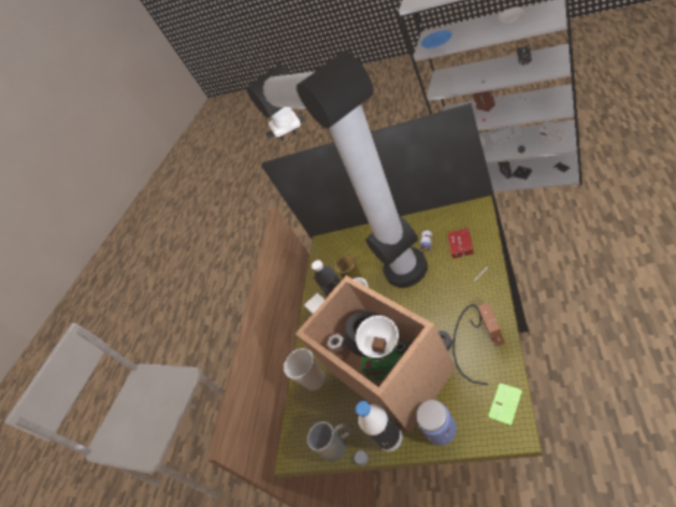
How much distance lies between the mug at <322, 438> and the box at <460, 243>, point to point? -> about 0.68 m
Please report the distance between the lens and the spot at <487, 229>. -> about 1.48 m
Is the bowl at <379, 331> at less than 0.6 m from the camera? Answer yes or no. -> no
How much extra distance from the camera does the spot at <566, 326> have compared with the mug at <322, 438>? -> about 0.86 m
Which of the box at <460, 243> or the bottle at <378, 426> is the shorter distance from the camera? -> the bottle
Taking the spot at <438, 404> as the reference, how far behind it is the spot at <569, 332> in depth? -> about 0.99 m
